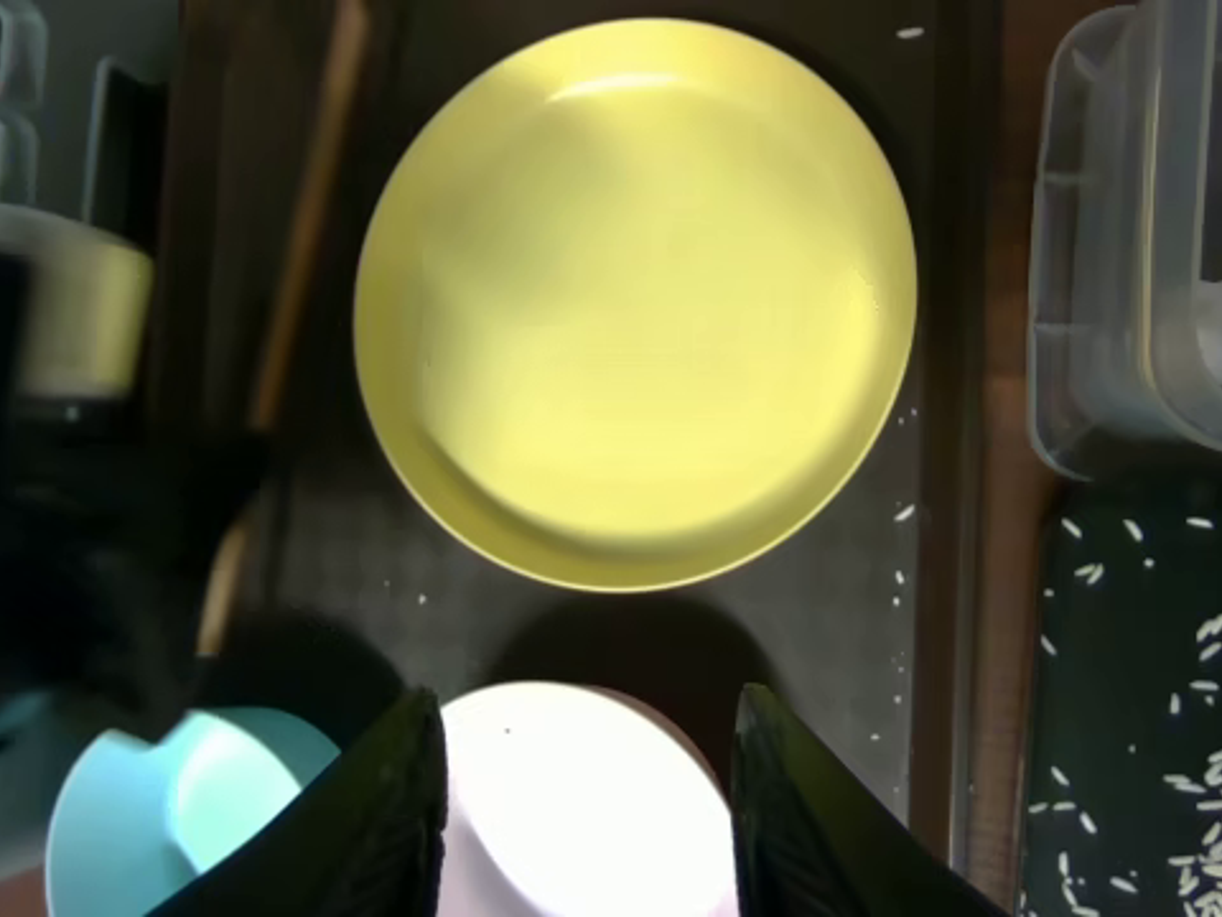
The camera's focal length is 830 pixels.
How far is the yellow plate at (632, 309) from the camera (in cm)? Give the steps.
Real span ≈ 18.6 cm
Edge pixels: (357, 305), (915, 305)
Span in pixels = 915 - 357 = 558 px
Distance from the camera = focal length * real span / span in pixels = 830 * 18.6 / 558 = 27.7 cm
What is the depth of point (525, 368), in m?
0.29
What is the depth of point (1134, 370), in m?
0.16
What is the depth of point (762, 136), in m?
0.27
